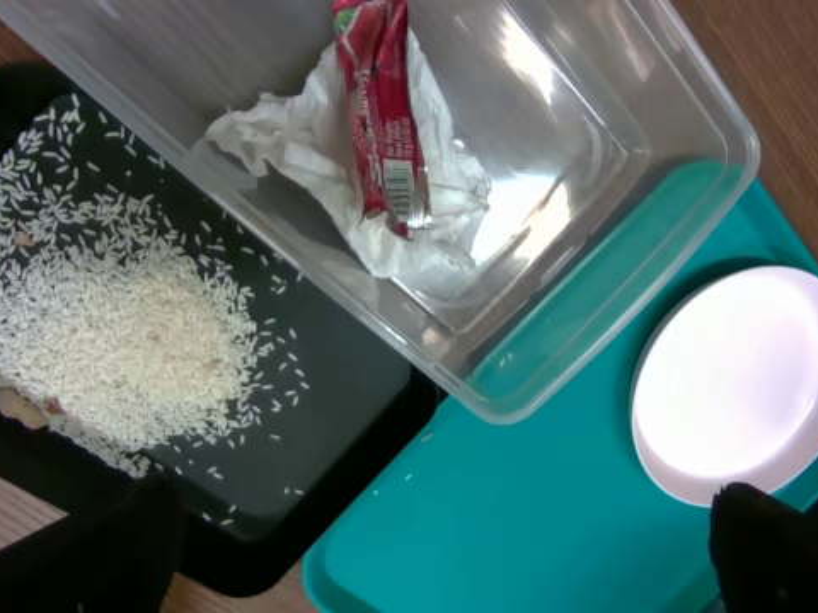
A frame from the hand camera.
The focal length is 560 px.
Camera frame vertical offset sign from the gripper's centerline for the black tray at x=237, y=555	down
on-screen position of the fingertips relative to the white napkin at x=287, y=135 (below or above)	below
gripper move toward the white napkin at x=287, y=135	7.8 centimetres left, 3.1 centimetres up, 20.2 centimetres forward
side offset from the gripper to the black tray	13.9 centimetres left
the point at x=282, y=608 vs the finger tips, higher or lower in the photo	lower
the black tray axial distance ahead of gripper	18.0 centimetres
